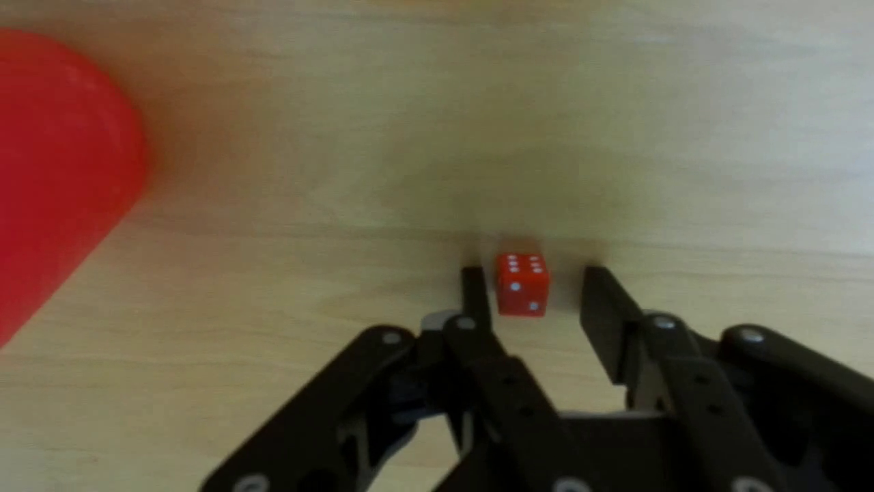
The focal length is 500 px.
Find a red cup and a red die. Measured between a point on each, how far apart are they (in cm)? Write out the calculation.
Red cup: pixel (61, 171), depth ≈ 10.9 cm
Red die: pixel (522, 285), depth ≈ 15.6 cm
Offset in the image plane ≈ 11.2 cm
Depth offset = 15.6 - 10.9 = 4.7 cm
Distance = √(offset in the image plane² + depth offset²) = √(11.2² + 4.7²) = 12.1 cm
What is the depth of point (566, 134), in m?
0.149
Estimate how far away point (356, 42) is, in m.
0.138
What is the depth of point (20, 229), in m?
0.095
